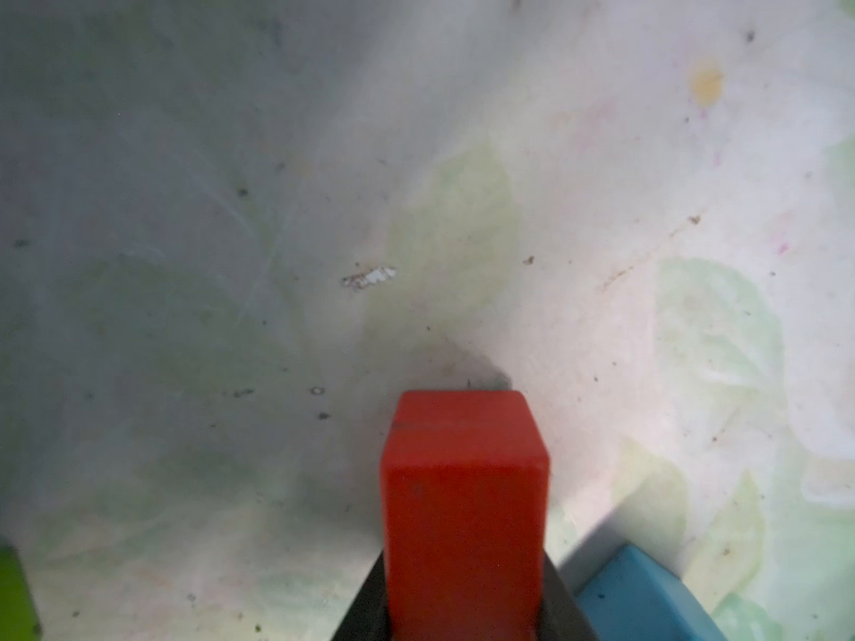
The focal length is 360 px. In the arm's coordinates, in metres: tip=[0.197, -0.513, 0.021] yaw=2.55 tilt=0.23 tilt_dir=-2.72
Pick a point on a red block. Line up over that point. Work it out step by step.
Red block: at (489, 541)
Going straight down, the gripper lands at: (464, 530)
Error right in the picture ≈ 0.002 m
Error up in the picture ≈ 0.023 m (as if seen from straight overhead; perspective puts the point's pixel below the landing spot)
Picture right, in the arm's axes = (cos(yaw), sin(yaw)) = (cos(2.55), sin(2.55)) = (-0.830, 0.558)
Picture up, in the arm's axes = (-sin(yaw), cos(yaw)) = (-0.558, -0.830)
Move = error right × picture right + error up × picture up = 0.002 × (-0.830, 0.558) + 0.023 × (-0.558, -0.830) = (-0.014, -0.018) m
New position = tip + move = (0.197, -0.513) + (-0.014, -0.018) = (0.183, -0.531) m
Distance to move = √((-0.014)² + (-0.018)²) = 0.023 m
Already lined up (within 0.02 m)? 0.023 ≥ 0.02, so no
